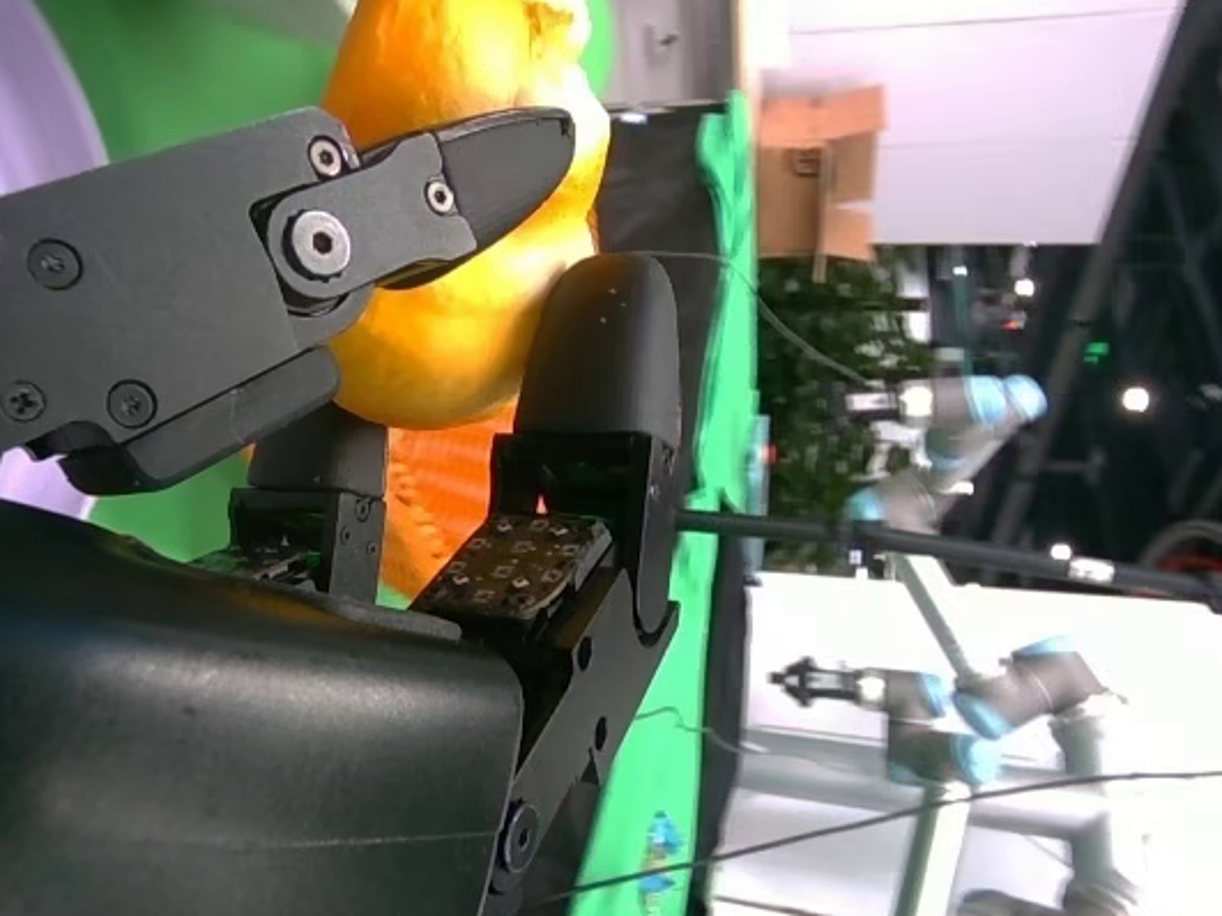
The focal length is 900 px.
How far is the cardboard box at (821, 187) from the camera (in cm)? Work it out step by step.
Physical span ≈ 43.2 cm
Endpoints: (821, 93), (821, 261)
Span in pixels = 261 - 93 = 168 px
Depth = focal length * physical span / span in pixels = 900 * 43.2 / 168 = 231.4 cm
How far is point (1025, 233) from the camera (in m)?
2.597
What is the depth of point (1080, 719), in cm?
152.6
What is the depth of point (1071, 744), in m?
1.523
